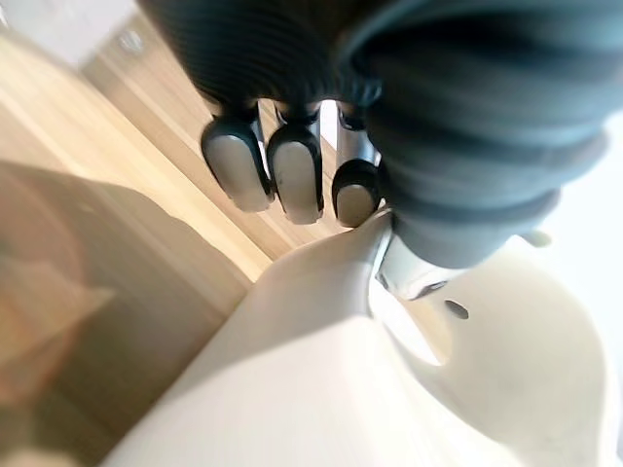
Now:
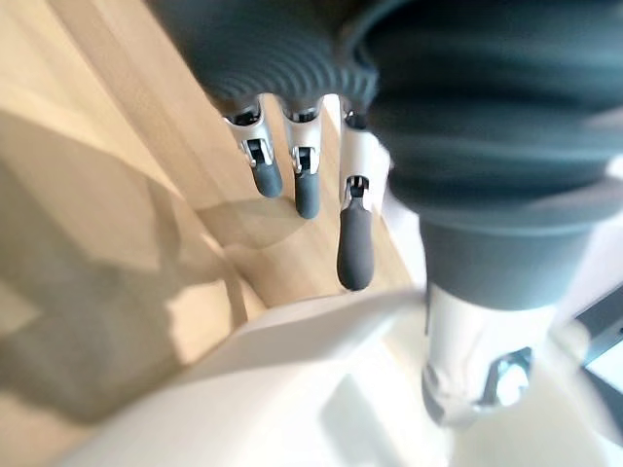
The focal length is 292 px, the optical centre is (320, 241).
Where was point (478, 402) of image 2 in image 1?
on the gripper
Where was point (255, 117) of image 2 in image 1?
on the gripper
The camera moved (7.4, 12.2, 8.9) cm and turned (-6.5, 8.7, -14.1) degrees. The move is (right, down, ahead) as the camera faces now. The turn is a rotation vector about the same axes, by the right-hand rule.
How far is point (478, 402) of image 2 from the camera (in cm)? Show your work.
Match in image 1: it moves with the camera, so can't triangulate
Depth ≈ 6.9 cm
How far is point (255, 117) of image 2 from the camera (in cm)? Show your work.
Match in image 1: it moves with the camera, so can't triangulate
Depth ≈ 11.0 cm
